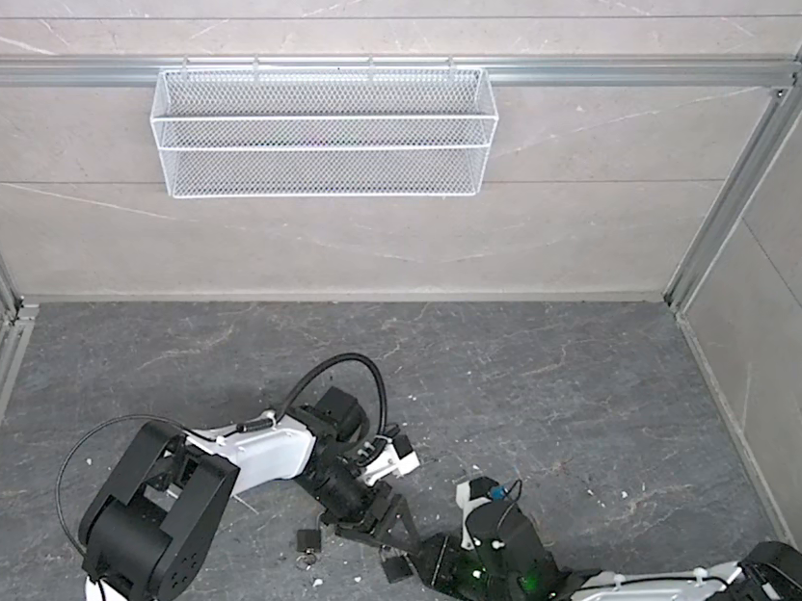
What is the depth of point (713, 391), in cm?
117.0
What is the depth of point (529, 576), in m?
0.719
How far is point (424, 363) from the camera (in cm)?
114.8
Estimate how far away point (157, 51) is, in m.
0.932
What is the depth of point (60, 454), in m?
1.035
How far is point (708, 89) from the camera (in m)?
0.980
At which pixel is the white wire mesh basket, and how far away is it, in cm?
(214, 141), 90.3 cm
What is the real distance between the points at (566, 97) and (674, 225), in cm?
33.1
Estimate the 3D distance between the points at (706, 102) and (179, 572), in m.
0.953
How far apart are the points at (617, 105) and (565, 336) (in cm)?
37.2
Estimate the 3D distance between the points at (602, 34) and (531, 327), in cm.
46.7
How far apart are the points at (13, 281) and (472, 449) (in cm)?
83.4
